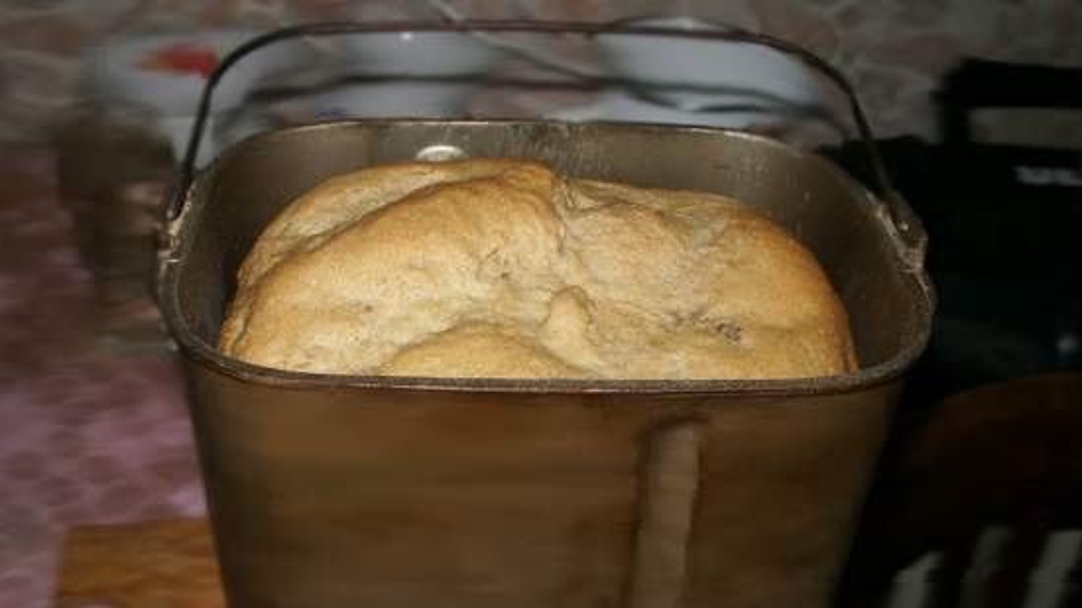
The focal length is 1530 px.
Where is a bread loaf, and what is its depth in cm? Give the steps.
Location: (528, 278)
Endpoints: (244, 266), (835, 296)
Size in pixels = sqrt((835 - 244)**2 + (296 - 266)**2) = 592 px
Actual size ~ 16.1 cm
Distance = focal length * actual size / size in pixels = 1530 * 16.1 / 592 = 41.6 cm
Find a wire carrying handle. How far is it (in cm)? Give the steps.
Location: (532, 26)
Endpoints: (207, 79), (850, 85)
Size in pixels = sqrt((850 - 207)**2 + (85 - 79)**2) = 643 px
Actual size ~ 17.4 cm
Distance = focal length * actual size / size in pixels = 1530 * 17.4 / 643 = 41.4 cm
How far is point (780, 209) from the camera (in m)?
0.462
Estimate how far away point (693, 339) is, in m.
0.408
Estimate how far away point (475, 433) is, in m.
0.350
